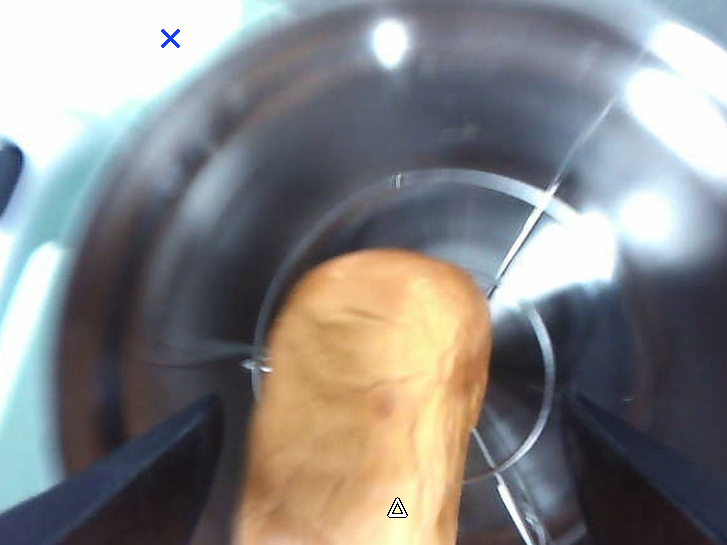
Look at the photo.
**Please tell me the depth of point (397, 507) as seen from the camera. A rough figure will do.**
115 mm

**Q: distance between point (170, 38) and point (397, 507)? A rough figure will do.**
149 mm

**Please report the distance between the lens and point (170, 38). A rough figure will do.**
178 mm

